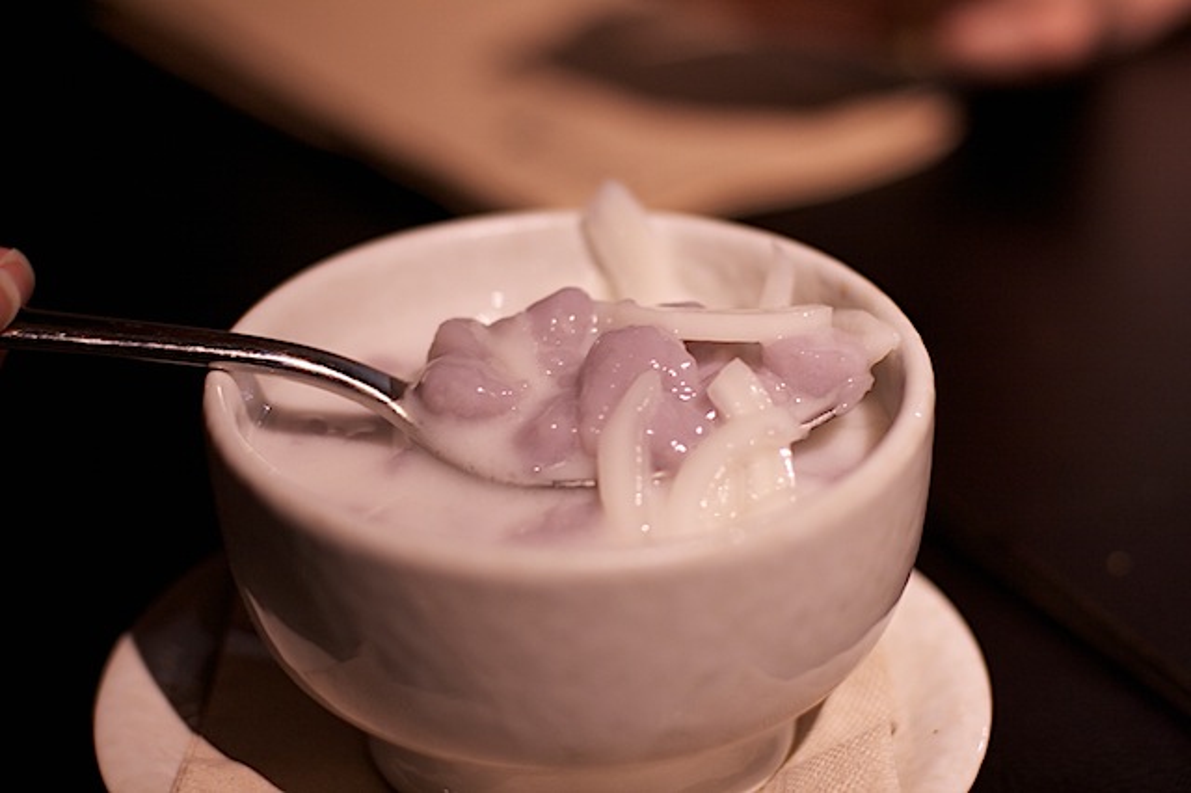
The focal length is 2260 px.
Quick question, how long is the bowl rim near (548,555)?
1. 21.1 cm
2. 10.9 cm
2

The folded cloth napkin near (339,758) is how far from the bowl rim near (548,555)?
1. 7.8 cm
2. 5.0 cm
1

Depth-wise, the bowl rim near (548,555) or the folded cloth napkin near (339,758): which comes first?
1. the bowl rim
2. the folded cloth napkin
1

